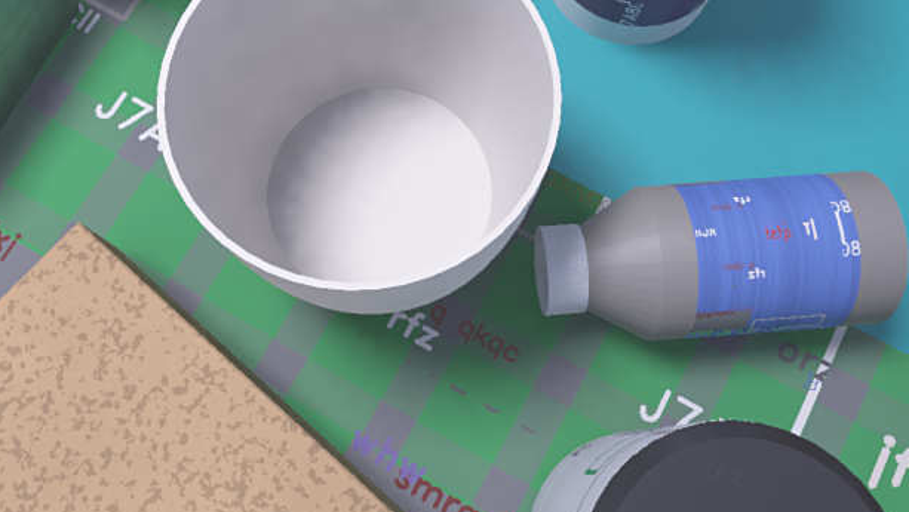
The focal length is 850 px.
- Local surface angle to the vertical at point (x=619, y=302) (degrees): 33
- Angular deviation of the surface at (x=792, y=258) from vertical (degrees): 74
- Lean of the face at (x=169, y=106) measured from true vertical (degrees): 2
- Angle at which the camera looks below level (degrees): 77
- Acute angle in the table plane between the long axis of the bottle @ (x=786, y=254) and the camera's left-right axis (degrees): 5
